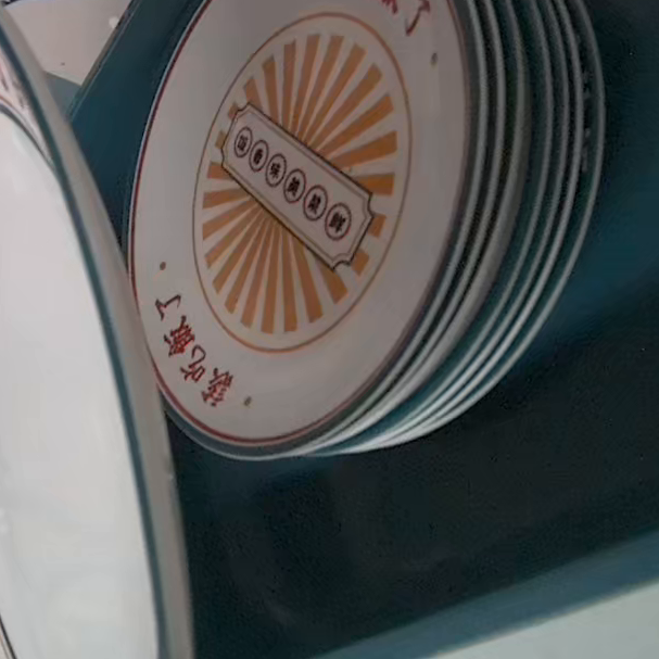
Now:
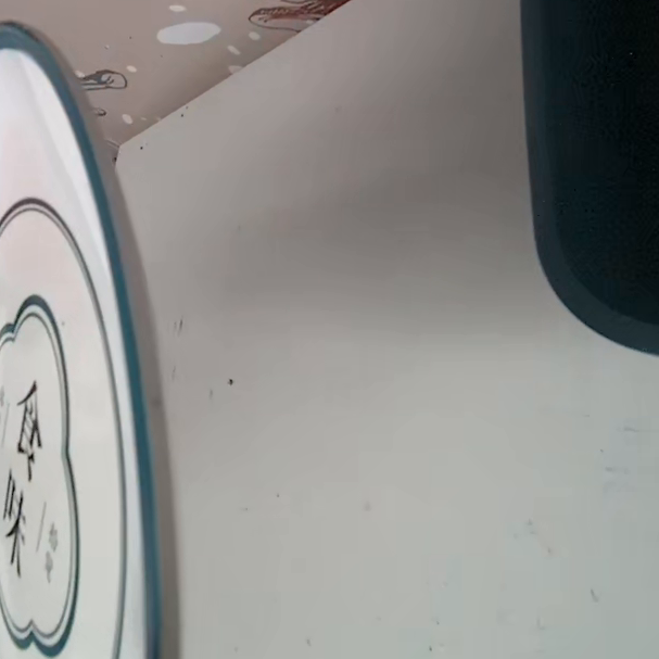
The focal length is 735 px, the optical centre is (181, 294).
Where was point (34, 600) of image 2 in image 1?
out of view
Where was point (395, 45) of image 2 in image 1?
hidden
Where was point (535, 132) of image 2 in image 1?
hidden
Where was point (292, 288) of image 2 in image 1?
hidden
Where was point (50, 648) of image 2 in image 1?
out of view
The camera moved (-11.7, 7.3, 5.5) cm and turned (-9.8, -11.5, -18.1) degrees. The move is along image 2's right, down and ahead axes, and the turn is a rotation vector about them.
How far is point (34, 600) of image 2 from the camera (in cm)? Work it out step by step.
Match in image 1: out of view, so can't triangulate
Estimated depth ≈ 16.9 cm
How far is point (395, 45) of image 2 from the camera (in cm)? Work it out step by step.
Match in image 1: hidden, so can't triangulate
Estimated depth ≈ 45.0 cm
